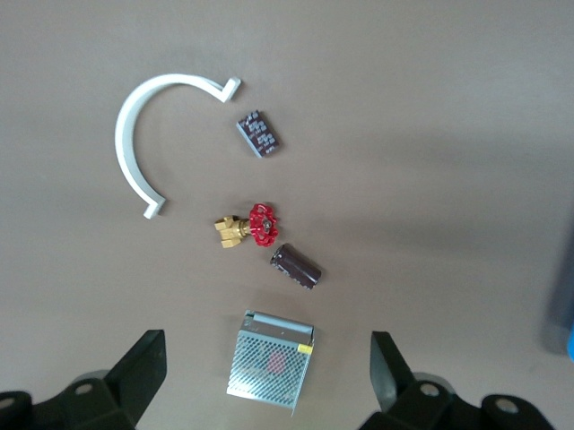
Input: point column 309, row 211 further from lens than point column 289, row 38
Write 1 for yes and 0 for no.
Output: 1
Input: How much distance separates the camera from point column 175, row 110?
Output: Approx. 40.9 centimeters
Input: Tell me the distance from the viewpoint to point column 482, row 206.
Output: Approx. 41.2 centimeters
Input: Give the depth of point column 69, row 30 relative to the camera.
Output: Approx. 39.1 centimeters
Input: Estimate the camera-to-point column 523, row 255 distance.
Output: Approx. 42.7 centimeters
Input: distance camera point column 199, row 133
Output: Approx. 41.5 centimeters
